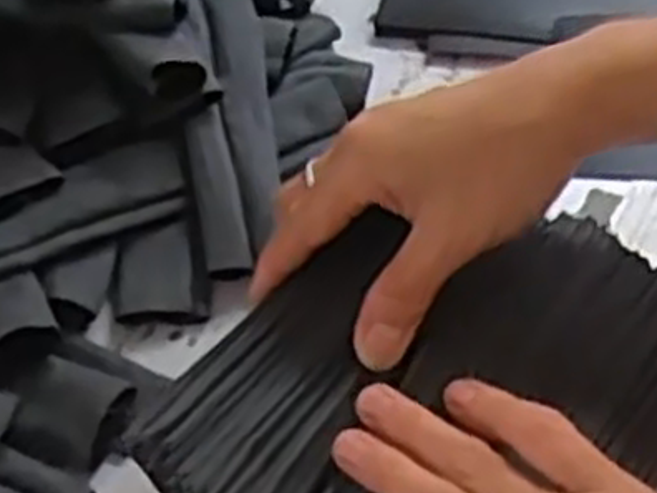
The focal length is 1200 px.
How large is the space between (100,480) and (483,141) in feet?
0.67

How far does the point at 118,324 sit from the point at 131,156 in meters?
0.08

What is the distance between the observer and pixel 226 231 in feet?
1.79

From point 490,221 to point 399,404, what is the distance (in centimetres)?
7.4

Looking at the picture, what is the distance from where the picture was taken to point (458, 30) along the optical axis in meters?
0.63

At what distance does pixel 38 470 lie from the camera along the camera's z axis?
482 mm

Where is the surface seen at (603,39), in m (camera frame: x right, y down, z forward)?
(0.099, -0.075, 0.431)

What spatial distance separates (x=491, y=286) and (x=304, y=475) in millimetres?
105

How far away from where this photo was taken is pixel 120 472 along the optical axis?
487mm

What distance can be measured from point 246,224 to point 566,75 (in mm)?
179

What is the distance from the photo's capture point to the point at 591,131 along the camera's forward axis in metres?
0.42

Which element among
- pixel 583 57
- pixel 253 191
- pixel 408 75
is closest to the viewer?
pixel 583 57

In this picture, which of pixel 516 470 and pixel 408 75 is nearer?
pixel 516 470

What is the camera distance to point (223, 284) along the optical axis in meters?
0.53

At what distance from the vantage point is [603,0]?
63.0 cm

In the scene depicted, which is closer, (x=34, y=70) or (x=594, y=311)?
(x=594, y=311)

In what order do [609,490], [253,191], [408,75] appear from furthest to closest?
1. [408,75]
2. [253,191]
3. [609,490]

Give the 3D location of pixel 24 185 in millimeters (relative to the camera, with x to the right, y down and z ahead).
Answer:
(-129, -25, 540)

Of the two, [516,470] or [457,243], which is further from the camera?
[457,243]

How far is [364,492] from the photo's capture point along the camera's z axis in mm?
415

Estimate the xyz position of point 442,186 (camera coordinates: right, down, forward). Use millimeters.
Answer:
(41, -21, 429)

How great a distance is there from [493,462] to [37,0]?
0.31m

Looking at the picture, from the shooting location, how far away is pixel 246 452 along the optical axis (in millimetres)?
433
